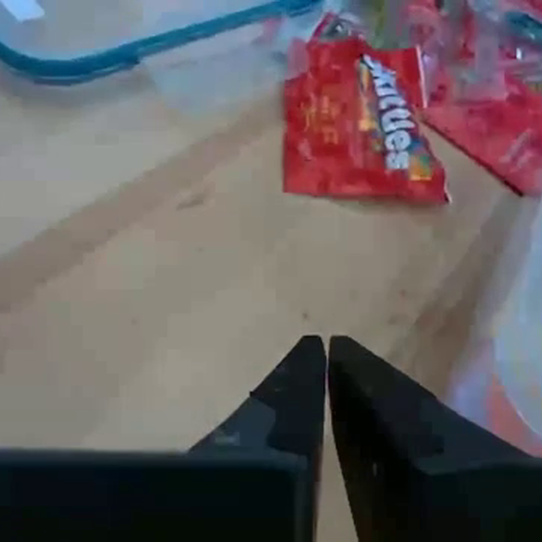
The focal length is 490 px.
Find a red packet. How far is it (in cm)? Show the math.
Location: (359, 155)
Edge pixels: (286, 118), (421, 121)
Size in pixels = √((421 − 286)² + (121 − 118)²) = 135 px
Actual size ≈ 6.2 cm
Distance from the camera = focal length × actual size / size in pixels = 490 × 6.2 / 135 = 22.5 cm
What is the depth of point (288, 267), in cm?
18.8
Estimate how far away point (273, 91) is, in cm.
23.3
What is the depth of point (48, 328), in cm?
15.0
